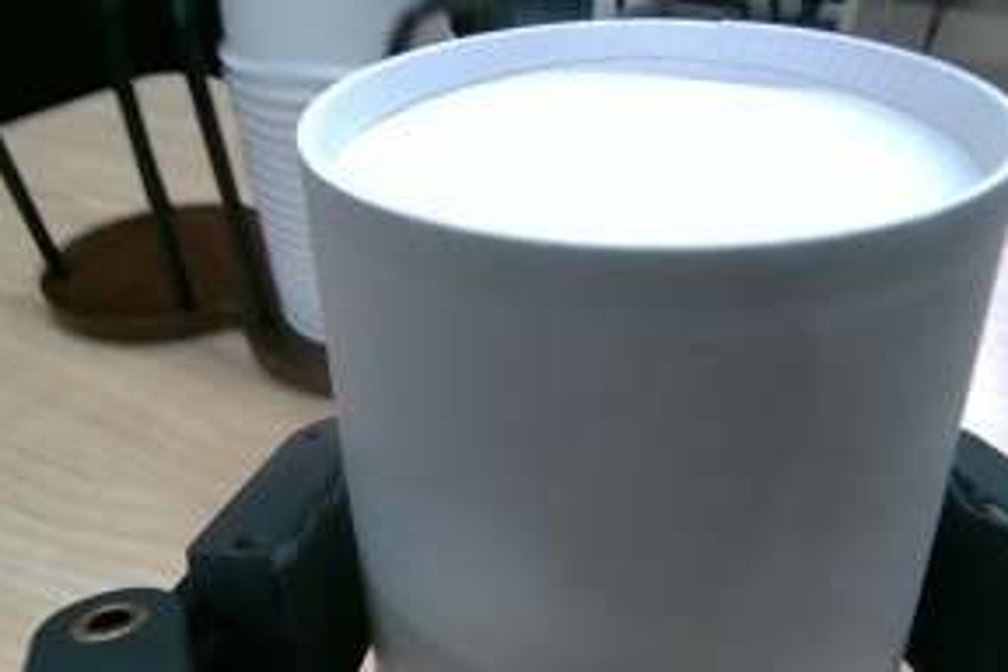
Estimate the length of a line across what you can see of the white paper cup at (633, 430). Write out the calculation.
Physical size ≈ 4.9 cm
Endpoints: (344, 430), (957, 430)
Size in pixels = 957 − 344 = 613 px
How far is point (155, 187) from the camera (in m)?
0.272
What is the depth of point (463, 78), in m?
0.073
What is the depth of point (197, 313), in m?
0.302
